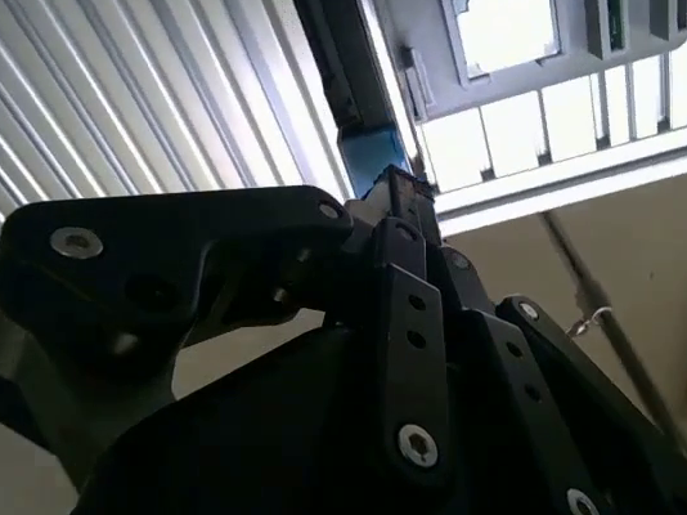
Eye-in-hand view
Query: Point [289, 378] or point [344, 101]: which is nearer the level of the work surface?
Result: The one that's lower is point [344, 101].
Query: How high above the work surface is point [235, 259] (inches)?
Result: Measured up from the work surface, point [235, 259] is at 9.5 in.
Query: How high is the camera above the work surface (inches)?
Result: The camera is 12.3 in above the work surface.
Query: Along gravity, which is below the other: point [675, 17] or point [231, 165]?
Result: Of point [675, 17] and point [231, 165], point [231, 165] is lower.
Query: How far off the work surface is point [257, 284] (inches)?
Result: Measured up from the work surface, point [257, 284] is at 9.3 in.
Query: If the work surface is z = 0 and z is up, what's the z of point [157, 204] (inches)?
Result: Measured up from the work surface, point [157, 204] is at 9.5 in.
